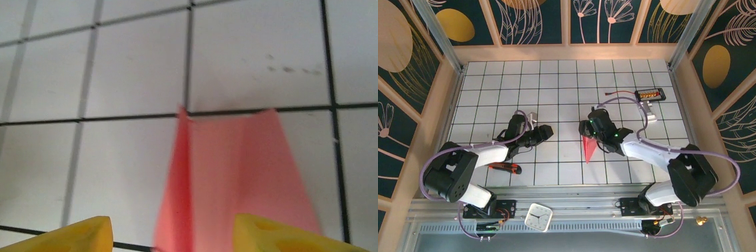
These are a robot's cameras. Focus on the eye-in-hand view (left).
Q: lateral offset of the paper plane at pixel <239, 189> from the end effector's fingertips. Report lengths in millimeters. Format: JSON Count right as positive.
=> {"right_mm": 47}
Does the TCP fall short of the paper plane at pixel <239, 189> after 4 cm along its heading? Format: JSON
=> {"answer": true}
